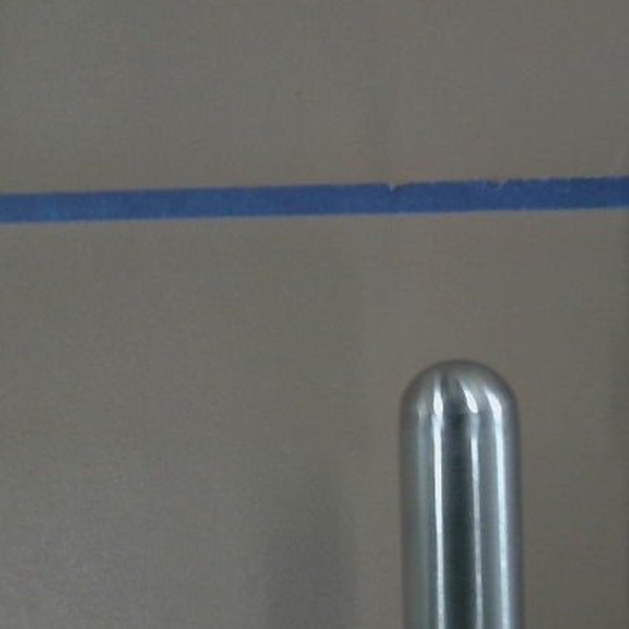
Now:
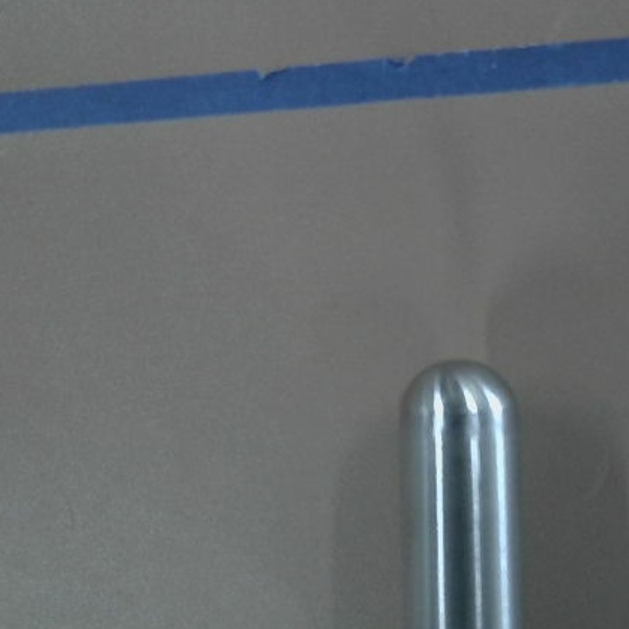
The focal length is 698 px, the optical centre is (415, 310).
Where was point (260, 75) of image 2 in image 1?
[390, 187]
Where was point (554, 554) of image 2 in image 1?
[594, 567]
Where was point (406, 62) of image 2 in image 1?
[500, 184]
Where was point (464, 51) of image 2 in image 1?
[545, 178]
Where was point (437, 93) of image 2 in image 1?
[523, 208]
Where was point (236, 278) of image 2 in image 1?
[359, 337]
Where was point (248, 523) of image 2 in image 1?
[354, 527]
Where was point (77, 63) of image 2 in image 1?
[252, 170]
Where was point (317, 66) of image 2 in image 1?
[433, 183]
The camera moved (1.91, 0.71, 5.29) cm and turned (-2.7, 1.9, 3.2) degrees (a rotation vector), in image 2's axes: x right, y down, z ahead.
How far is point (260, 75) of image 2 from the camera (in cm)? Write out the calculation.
Match in image 1: (390, 187)
Lens distortion: small
With the camera's turn undone = (390, 187) rotated by (2.7, -1.9, -3.2) degrees = (359, 155)
Shift in x = 359 − 260 = 99 px
Pixels from centre = 359 − 415 = -56 px
Depth = (focal length × move right − pixels from centre × move ahead) ÷ shift = (698 × 1.91 − (-56) × 5.29) ÷ 99 = (1333.18 − (-296.24)) ÷ 99 = 1629.42 ÷ 99 = 16.5 cm
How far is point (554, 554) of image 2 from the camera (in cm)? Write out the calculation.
Match in image 1: (594, 567)
Lens distortion: small
With the camera's turn undone = (594, 567) rotated by (2.7, -1.9, -3.2) degrees = (580, 519)
Shift in y = 519 − 554 = -35 px
Pixels from centre = 519 − 310 = 209 px
Depth = (focal length × move down − pixels from centre × move ahead) ÷ shift = (698 × 0.71 − 209 × 5.29) ÷ (-35) = (495.58 − 1105.61) ÷ (-35) = -610.03 ÷ (-35) = 17.4 cm
